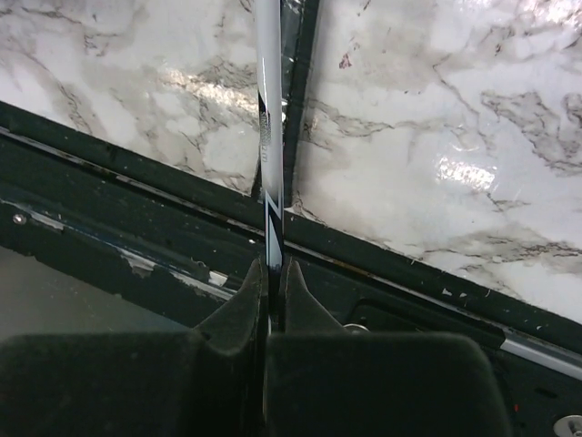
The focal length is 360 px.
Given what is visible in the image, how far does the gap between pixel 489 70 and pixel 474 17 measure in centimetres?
2.9

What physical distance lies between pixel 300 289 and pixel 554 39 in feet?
0.617

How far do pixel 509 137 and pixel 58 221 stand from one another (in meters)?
0.372

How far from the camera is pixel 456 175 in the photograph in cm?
22.3

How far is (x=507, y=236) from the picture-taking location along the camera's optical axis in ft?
0.758

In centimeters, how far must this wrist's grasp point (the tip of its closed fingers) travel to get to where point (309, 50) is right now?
12.4

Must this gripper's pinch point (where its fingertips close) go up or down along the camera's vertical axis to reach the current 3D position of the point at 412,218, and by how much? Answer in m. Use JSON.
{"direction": "up", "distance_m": 0.021}

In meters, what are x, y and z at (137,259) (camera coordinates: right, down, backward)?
(-0.143, 0.036, -0.326)

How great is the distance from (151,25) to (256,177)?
0.395 feet

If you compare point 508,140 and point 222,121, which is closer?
point 508,140

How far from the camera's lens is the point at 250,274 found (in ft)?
0.407

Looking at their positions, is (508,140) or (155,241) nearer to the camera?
(508,140)

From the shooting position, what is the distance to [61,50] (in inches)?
10.06

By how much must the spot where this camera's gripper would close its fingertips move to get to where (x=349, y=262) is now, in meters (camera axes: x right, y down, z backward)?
(0.049, 0.013, -0.127)

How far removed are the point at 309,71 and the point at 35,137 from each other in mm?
254

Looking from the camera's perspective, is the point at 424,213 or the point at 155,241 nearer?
the point at 424,213

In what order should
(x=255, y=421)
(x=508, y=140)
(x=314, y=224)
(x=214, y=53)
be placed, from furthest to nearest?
(x=314, y=224)
(x=214, y=53)
(x=508, y=140)
(x=255, y=421)

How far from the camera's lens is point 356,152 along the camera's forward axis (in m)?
0.233

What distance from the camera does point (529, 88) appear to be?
0.193 m

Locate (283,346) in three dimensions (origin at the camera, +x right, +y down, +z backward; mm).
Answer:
(-1, 13, -36)

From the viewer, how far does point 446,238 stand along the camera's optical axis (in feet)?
0.796

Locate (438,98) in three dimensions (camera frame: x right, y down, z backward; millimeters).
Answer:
(85, -71, -206)

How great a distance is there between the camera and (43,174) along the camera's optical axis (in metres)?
0.316

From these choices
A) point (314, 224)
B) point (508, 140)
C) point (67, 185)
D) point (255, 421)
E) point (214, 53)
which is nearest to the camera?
point (255, 421)

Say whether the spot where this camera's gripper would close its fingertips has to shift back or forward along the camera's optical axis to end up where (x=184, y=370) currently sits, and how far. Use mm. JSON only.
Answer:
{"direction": "back", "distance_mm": 114}

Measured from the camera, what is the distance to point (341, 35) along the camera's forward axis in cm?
20.5

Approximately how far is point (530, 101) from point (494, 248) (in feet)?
0.311
